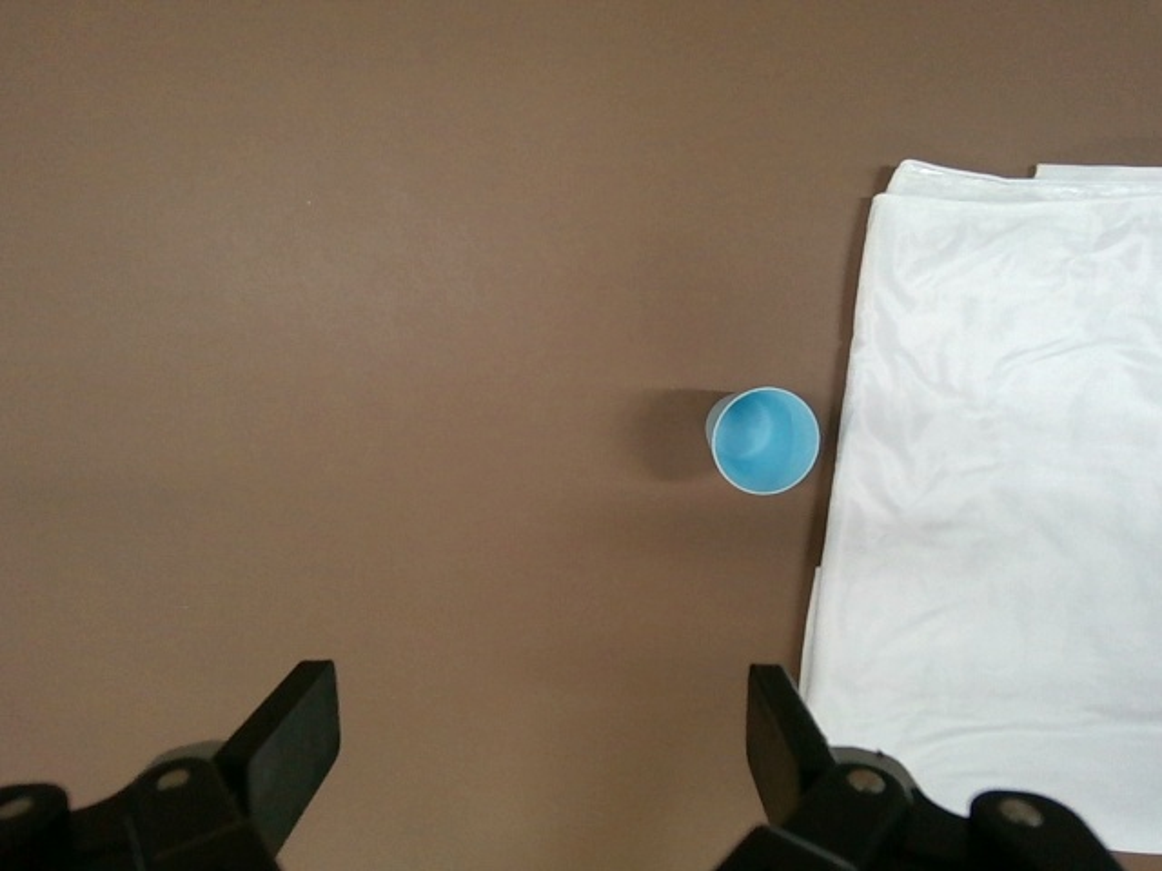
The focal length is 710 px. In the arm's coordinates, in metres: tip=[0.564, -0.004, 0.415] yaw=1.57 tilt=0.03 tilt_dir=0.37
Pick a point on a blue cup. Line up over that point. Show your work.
Blue cup: pixel (759, 430)
Going straight down, the gripper lands at: (570, 462)
Gap right in the picture: about 0.155 m
Gap up in the picture: about 0.023 m
Picture right, in the arm's axes = (cos(yaw), sin(yaw)) = (cos(1.57), sin(1.57)) = (0.001, 1.000)
Picture up, in the arm's axes = (-sin(yaw), cos(yaw)) = (-1.000, 0.001)
Move = gap right * picture right + gap up * picture up = 0.155 * (0.001, 1.000) + 0.023 * (-1.000, 0.001) = (-0.023, 0.155) m
Goal = tip + move = (0.564, -0.004) + (-0.023, 0.155) = (0.541, 0.151) m
Distance to move = sqrt((-0.023)^2 + 0.155^2) = 0.157 m
Lined up before moving (within 0.02 m)? 0.157 >= 0.02, so no
